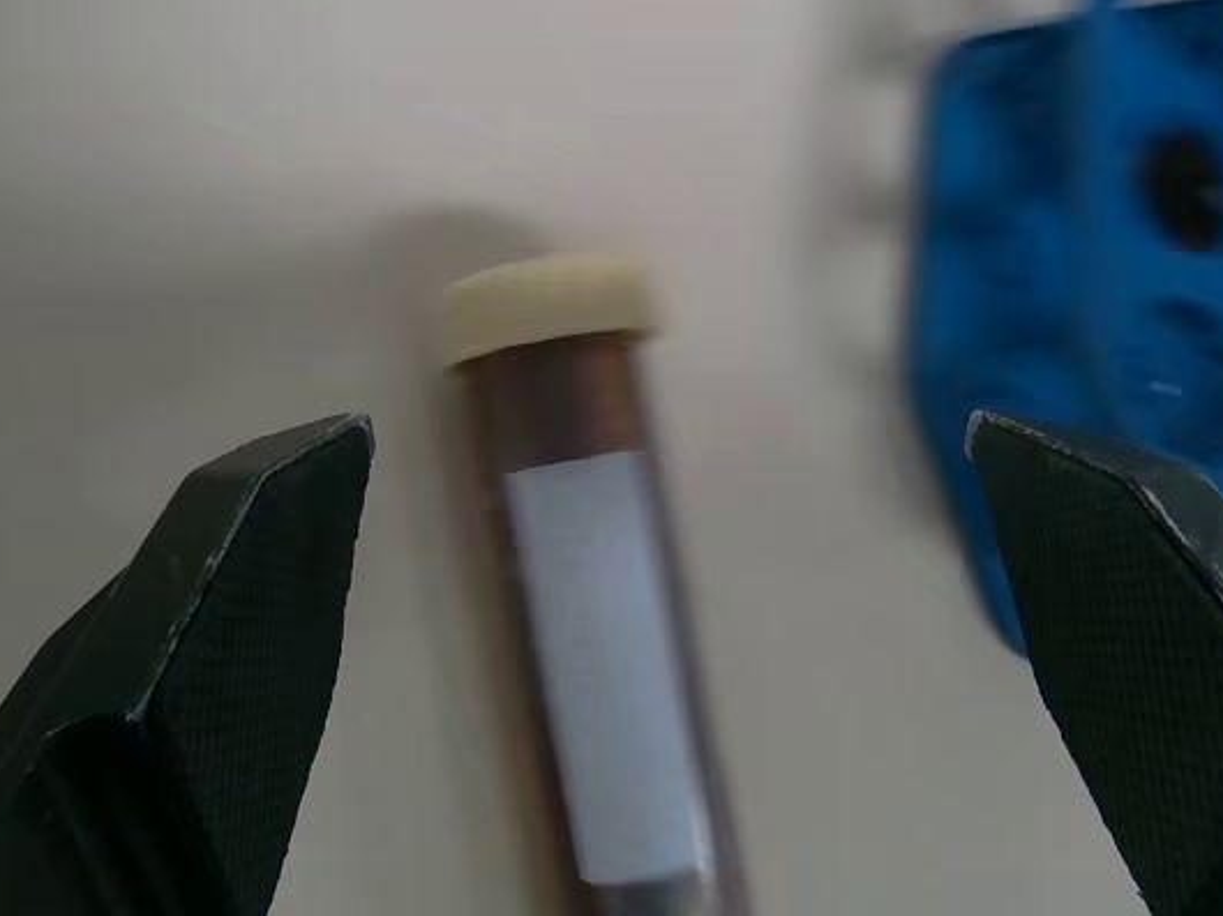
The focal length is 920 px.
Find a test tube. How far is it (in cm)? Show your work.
Position in the image: (548, 333)
Edges: (508, 608), (679, 581)
Size in the image = √((679 − 508)² + (608 − 581)²) = 173 px
Real size ≈ 2.7 cm
Distance from the camera = focal length × real size / size in the image = 920 × 2.7 / 173 = 14.4 cm
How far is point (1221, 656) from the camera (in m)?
0.062
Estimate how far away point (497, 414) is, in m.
0.143
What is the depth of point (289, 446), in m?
0.084
